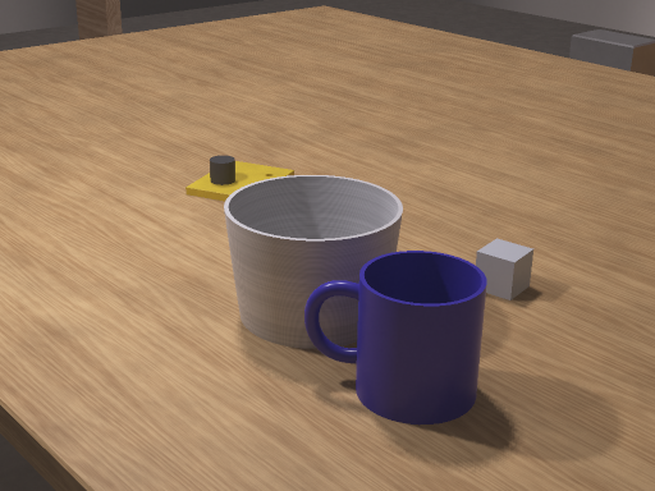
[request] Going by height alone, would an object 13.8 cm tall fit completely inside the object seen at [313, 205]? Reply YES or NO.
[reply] NO
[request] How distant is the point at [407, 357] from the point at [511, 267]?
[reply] 19.8 cm
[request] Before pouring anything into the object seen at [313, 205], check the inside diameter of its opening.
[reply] 12.4 cm
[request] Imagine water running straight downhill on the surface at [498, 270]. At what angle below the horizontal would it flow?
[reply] 90 deg
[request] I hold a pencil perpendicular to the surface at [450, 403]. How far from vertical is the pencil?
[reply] 90 deg
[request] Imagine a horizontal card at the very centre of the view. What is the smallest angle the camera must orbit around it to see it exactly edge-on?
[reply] 24 deg
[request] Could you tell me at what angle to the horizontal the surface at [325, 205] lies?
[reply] 84 deg
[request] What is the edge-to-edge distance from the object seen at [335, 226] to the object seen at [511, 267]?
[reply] 7.8 cm
